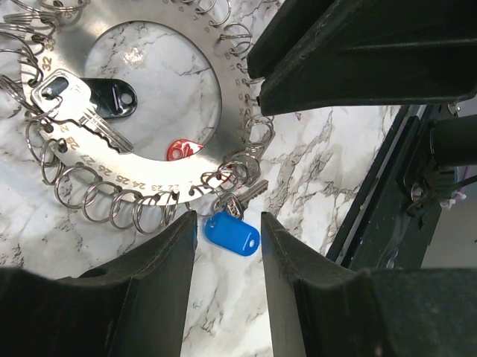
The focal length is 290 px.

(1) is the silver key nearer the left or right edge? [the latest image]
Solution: left
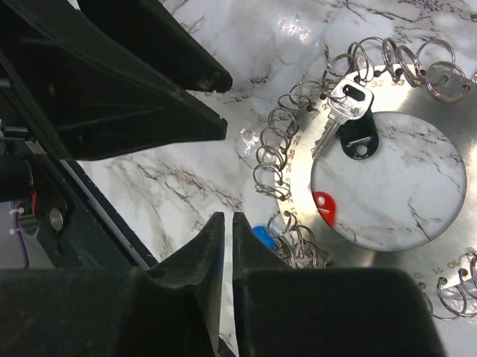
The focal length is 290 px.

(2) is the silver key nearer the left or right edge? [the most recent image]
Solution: right
